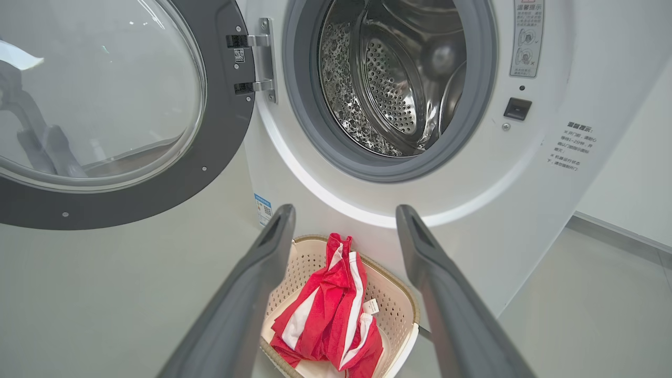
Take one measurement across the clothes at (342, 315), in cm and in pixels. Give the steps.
Actual size ≈ 17.0 cm
Endpoints: (301, 288), (382, 341)
Size in the image = √((382 − 301)² + (341 − 288)²) = 97 px
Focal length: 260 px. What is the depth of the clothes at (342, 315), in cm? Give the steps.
Distance from the camera = focal length × actual size / size in the image = 260 × 17.0 / 97 = 45.6 cm
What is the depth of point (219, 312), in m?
0.063
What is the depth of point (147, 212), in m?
0.413
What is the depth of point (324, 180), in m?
0.495
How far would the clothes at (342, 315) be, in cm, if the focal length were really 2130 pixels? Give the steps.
Distance from the camera = focal length × actual size / size in the image = 2130 × 17.0 / 97 = 373.3 cm
